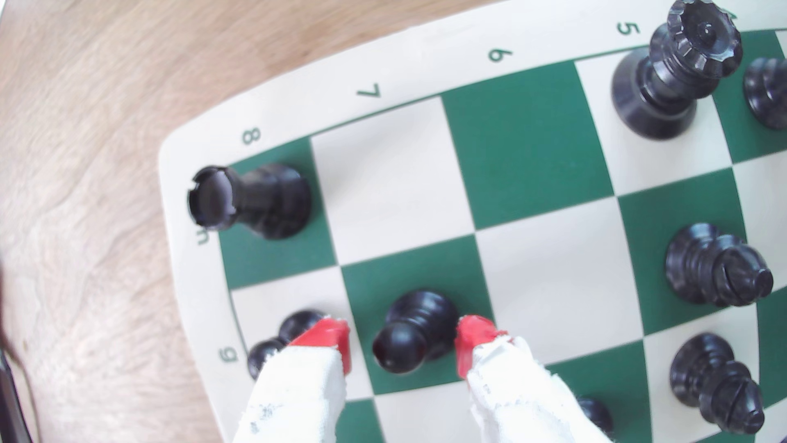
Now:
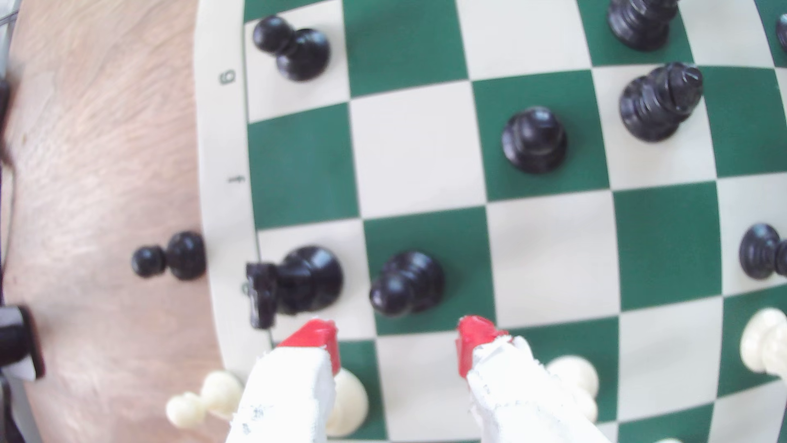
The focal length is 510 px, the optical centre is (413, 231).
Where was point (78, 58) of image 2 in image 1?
[55, 278]
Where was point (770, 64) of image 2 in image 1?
out of view
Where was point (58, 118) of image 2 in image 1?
[55, 341]
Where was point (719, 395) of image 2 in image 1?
out of view
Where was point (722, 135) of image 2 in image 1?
[771, 368]
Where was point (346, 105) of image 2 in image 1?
[371, 403]
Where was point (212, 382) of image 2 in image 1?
out of view
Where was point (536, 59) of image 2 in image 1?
[584, 341]
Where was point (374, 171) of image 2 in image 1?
out of view
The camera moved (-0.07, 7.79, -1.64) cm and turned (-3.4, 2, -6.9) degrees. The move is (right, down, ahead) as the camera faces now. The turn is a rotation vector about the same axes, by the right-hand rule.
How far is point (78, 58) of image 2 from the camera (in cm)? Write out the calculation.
Match in image 1: (55, 278)
Lens distortion: too large to triangulate
Depth ≈ 18.1 cm
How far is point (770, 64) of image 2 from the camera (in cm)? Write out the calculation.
Match in image 1: out of view, so can't triangulate
Depth ≈ 12.2 cm
